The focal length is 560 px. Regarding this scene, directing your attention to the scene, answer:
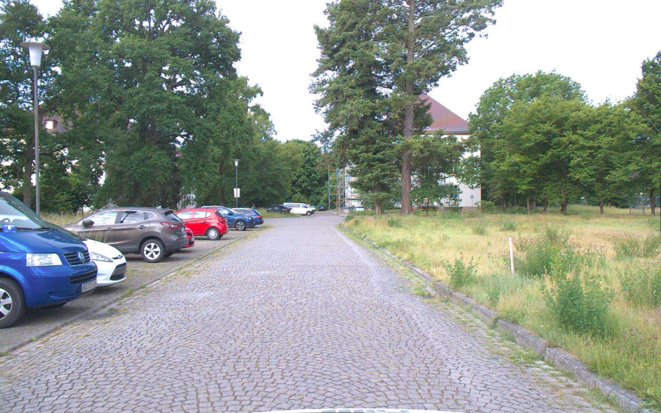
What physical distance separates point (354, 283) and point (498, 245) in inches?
390

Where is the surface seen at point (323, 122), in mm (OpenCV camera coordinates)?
(-1116, -7066, 51284)

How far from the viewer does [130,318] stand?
27.2ft

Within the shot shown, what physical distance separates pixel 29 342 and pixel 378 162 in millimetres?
43270

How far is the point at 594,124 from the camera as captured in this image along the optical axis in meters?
49.7

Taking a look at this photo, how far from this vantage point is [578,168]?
47622 mm

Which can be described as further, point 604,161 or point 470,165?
point 470,165

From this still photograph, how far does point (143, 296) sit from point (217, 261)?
5.87 meters

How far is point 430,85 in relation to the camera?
161ft

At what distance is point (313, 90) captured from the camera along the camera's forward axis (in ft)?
174

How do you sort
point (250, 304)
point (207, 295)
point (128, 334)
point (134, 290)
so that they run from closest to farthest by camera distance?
point (128, 334), point (250, 304), point (207, 295), point (134, 290)

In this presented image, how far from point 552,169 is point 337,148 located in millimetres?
24749

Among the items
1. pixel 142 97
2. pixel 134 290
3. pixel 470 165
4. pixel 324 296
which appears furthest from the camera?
pixel 470 165

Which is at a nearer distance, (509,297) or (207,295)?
(509,297)

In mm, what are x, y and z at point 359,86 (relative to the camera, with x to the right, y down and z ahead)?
(2123, -9965, 49969)

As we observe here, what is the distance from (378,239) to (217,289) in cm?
1274

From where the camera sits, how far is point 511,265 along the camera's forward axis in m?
11.0

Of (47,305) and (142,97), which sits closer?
(47,305)

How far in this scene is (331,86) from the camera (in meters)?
49.6

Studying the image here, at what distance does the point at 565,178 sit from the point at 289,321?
166ft

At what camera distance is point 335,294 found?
9.87 m

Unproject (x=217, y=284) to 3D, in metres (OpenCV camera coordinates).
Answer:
(-2.46, 1.61, 11.55)

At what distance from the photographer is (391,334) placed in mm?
6731
